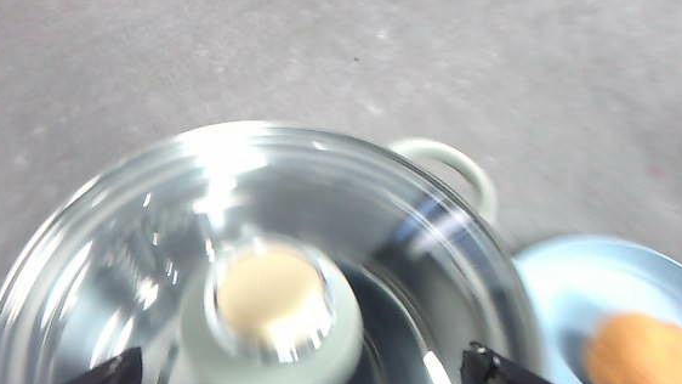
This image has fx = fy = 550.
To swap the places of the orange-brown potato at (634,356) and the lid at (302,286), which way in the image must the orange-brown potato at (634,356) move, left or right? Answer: left
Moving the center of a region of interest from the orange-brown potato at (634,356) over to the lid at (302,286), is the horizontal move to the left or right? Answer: left
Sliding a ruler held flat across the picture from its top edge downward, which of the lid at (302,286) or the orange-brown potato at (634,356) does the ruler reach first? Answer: the lid
